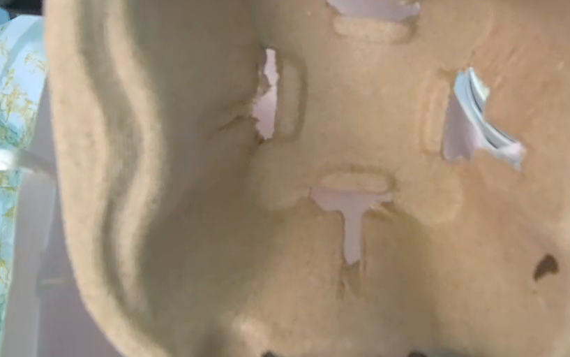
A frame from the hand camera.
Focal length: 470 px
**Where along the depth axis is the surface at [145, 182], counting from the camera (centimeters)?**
Approximately 7.8 cm.

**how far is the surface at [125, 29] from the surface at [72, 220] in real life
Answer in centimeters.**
~2.9 cm

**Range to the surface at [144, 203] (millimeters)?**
Maybe 79 mm.

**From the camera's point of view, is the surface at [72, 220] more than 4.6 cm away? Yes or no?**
Yes

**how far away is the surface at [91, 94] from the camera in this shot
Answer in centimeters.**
I'd estimate 7.0 cm.

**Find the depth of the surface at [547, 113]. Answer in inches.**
I'd estimate 3.2 in.

